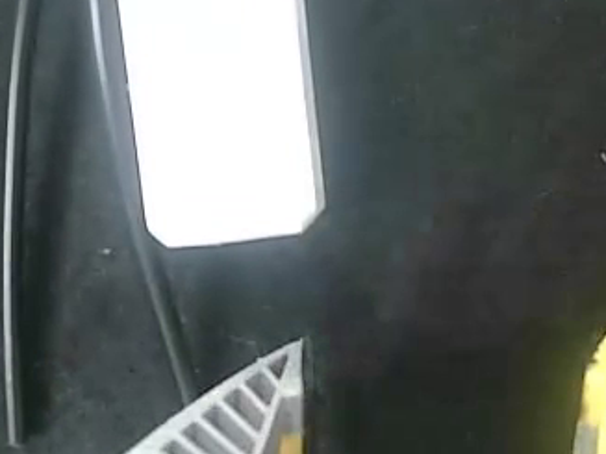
Input: Depth of the point at [532, 52] from the viewer in metres? Just the number.
Output: 0.128
Input: Please tell me the depth of the point at [76, 438] as seen from the camera. (Unit: metres) Just the number.
Output: 0.140
Input: Now determine: the point at [13, 416] or the point at [236, 180], which is farther from the camera?
Output: point at [13, 416]
Input: Does the camera see the point at [175, 390] from a shorter distance than the point at [269, 69]? Yes or no?
Output: No
